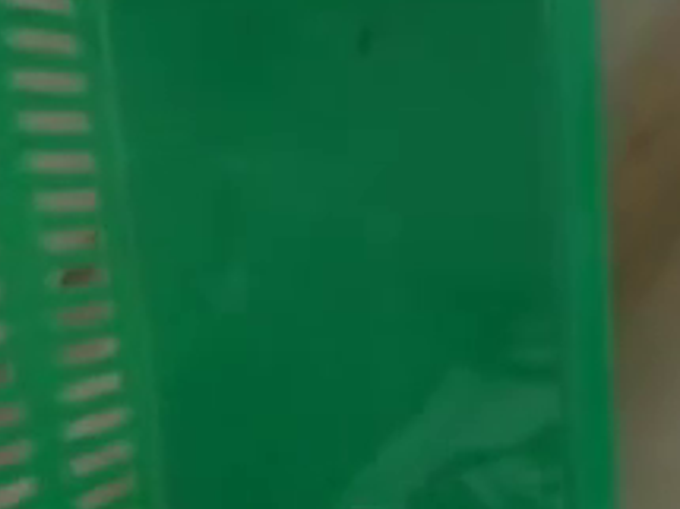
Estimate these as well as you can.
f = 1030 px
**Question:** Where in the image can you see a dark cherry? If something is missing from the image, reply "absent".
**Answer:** absent

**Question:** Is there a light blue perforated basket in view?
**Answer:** no

